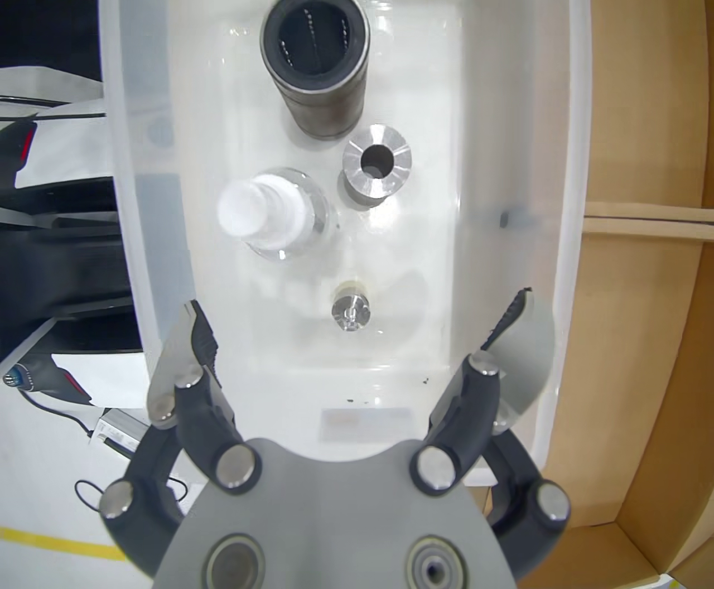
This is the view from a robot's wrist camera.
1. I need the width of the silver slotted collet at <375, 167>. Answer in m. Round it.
around 0.04m
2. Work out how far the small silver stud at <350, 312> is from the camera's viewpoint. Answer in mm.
around 176mm
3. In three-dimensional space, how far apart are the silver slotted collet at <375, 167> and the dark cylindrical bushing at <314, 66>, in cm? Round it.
around 7cm
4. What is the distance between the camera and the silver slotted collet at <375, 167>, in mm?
around 158mm
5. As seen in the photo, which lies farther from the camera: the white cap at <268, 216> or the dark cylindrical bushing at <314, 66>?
the dark cylindrical bushing
